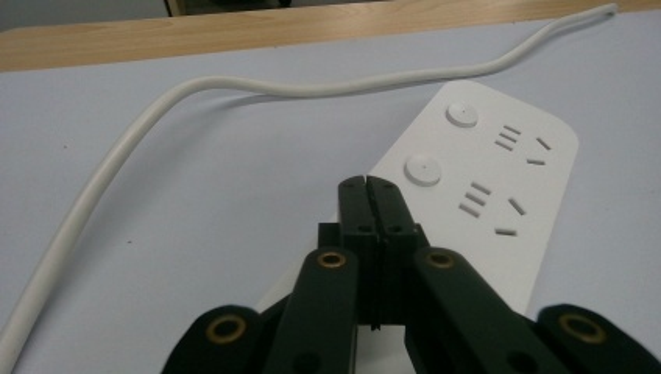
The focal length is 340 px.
left or right: which way should the strip at (499, 179) move to be centred horizontally in the shot? -> left
Camera directions only: what left/right, up/down and forward/back move takes the round button at (421, 169) to the strip at (499, 179)? Use mm. -> 32 right, 4 down and 2 forward
